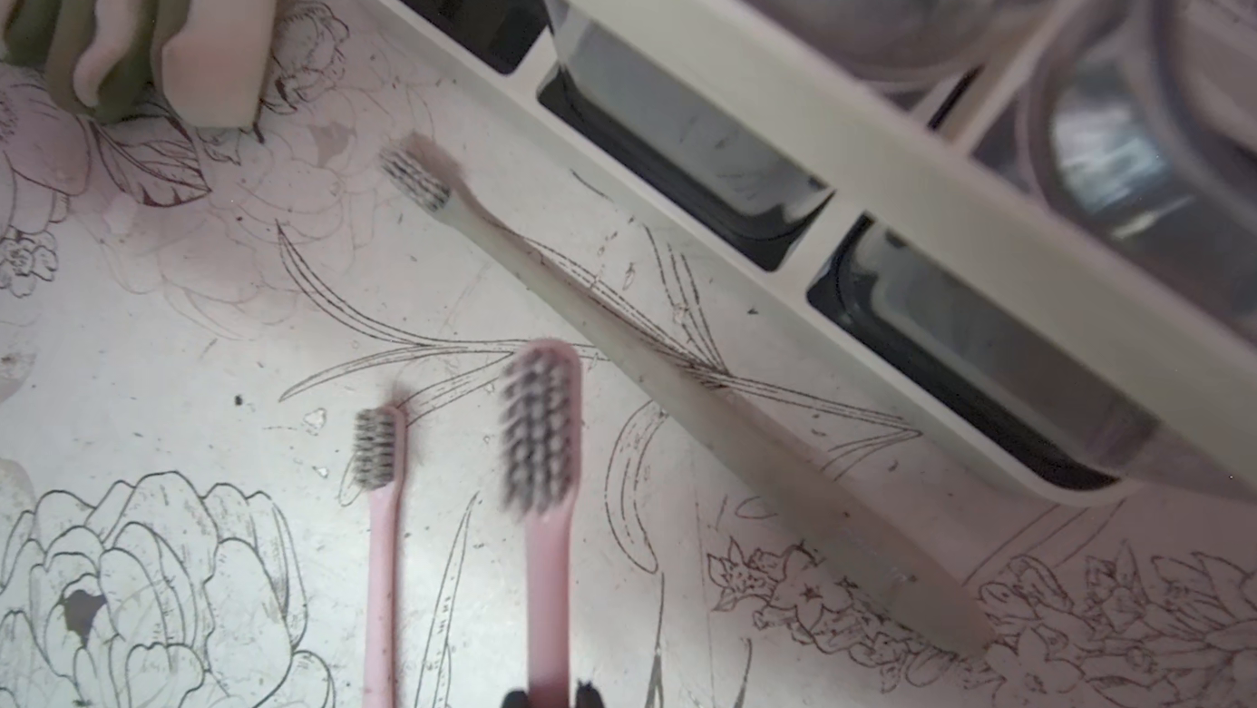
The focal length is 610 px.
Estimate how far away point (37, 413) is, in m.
0.19
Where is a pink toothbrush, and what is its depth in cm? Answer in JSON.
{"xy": [379, 437], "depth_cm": 15.9}
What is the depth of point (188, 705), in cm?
18.0
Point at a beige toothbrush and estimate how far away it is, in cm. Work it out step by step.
Location: (857, 542)
Opposite edges: (456, 188), (982, 651)
Apparent size = sqrt((982 - 456)^2 + (651 - 188)^2) = 701 px
Physical size ≈ 16.6 cm
Distance from the camera = focal length * physical size / apparent size = 610 * 16.6 / 701 = 14.4 cm
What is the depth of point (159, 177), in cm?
18.6
